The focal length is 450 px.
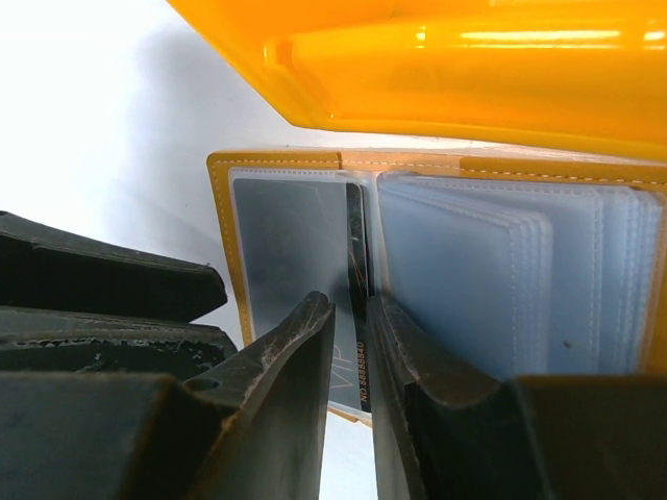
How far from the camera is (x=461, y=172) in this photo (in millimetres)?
119

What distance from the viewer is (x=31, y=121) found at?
279mm

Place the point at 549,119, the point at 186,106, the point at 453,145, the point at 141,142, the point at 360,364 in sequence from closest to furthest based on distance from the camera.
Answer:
1. the point at 549,119
2. the point at 453,145
3. the point at 360,364
4. the point at 186,106
5. the point at 141,142

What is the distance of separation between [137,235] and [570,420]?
0.801 ft

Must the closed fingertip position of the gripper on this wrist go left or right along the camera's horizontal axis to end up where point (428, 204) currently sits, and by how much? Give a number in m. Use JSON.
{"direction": "right", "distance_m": 0.021}

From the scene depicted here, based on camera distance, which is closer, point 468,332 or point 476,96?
point 476,96

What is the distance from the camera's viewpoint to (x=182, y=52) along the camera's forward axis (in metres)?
0.177

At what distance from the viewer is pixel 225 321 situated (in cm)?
20.2

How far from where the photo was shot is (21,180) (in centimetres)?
31.8

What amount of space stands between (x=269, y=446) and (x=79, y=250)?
0.394 feet

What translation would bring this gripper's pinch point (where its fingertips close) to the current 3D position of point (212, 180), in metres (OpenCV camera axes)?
(-0.054, -0.045, 0.032)

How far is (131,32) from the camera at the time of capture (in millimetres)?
192

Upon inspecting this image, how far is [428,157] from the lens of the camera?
12.4 cm

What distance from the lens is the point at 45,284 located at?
157mm

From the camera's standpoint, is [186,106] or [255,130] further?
[186,106]

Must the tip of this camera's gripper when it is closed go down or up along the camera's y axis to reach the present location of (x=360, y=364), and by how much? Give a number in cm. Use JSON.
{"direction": "down", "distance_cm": 2.4}

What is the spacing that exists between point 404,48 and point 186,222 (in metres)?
0.158

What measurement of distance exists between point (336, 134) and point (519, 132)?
0.247ft

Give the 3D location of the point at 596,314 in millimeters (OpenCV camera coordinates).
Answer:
(64, 16, 105)

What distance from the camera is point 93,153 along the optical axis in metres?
0.244

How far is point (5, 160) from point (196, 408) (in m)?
0.365

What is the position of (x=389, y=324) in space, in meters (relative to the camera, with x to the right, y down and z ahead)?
(0.015, 0.019, 0.115)

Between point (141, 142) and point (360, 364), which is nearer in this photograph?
point (360, 364)

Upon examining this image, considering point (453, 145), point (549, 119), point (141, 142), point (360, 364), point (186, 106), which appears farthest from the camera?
point (141, 142)

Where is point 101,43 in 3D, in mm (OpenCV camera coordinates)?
(-105, -94, 208)

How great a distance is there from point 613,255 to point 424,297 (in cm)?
5.2

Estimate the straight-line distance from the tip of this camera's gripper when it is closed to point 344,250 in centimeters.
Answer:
1.8
